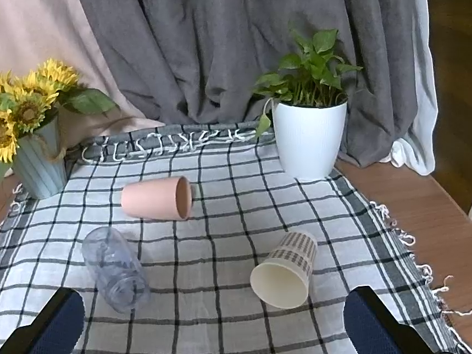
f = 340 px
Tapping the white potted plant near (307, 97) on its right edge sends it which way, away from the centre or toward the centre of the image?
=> Toward the centre
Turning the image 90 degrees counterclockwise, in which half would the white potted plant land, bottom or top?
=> Top
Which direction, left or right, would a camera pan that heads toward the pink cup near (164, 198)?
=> Left
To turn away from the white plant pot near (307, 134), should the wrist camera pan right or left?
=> Left
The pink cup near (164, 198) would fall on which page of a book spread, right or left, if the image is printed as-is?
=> Left
